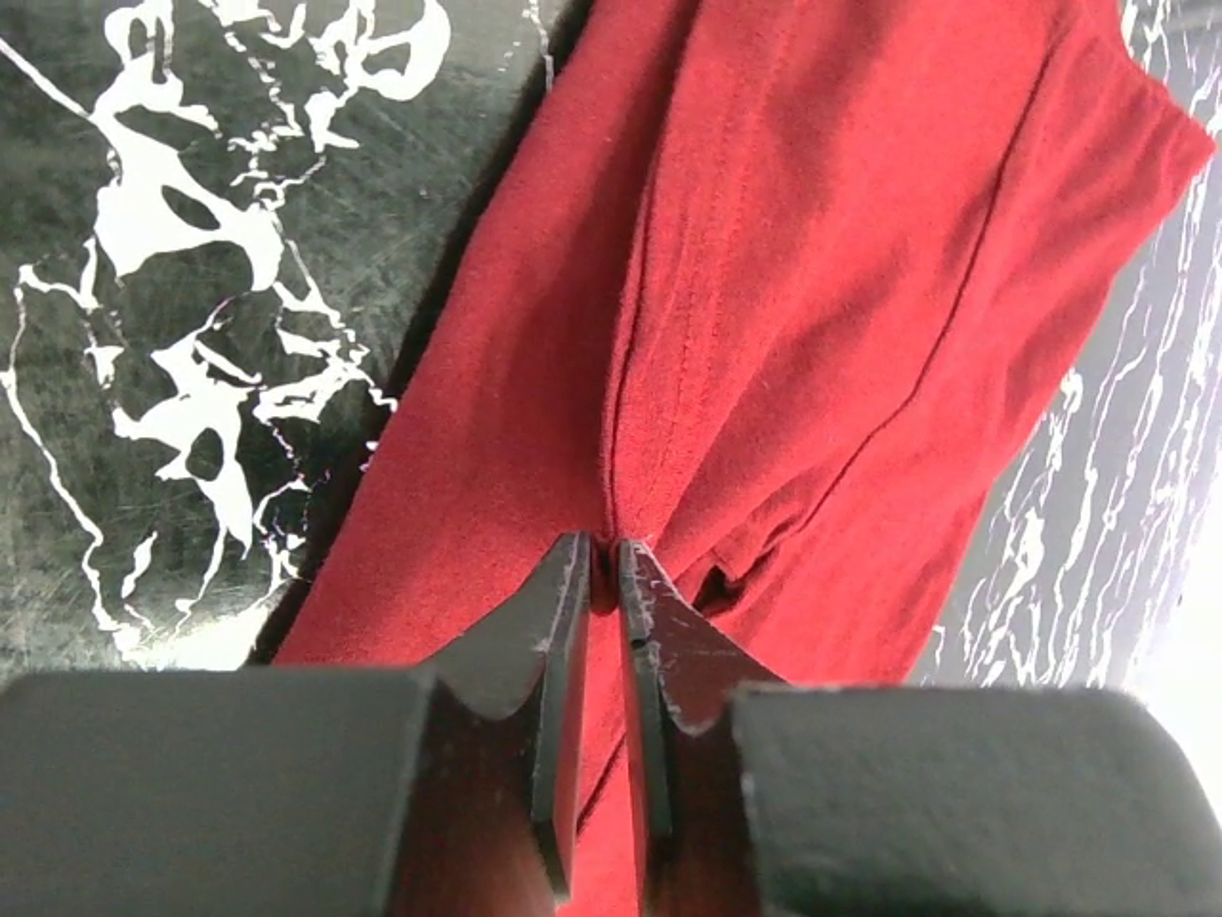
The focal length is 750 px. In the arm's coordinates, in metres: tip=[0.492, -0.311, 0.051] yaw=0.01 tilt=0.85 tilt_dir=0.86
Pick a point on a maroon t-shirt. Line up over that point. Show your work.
Maroon t-shirt: pixel (804, 289)
Going straight down, the gripper lands at: (528, 521)
Offset right in the picture ≈ 0.081 m
Offset up in the picture ≈ 0.052 m
Picture right, in the arm's axes = (cos(yaw), sin(yaw)) = (cos(0.01), sin(0.01)) = (1.000, 0.010)
Picture up, in the arm's axes = (-sin(yaw), cos(yaw)) = (-0.010, 1.000)
Move = offset right * picture right + offset up * picture up = 0.081 * (1.000, 0.010) + 0.052 * (-0.010, 1.000) = (0.080, 0.053) m
Goal = tip + move = (0.492, -0.311) + (0.080, 0.053) = (0.572, -0.258) m
Distance to move = sqrt(0.080^2 + 0.053^2) = 0.096 m
Lined up already (within 0.02 m)? 0.096 >= 0.02, so no
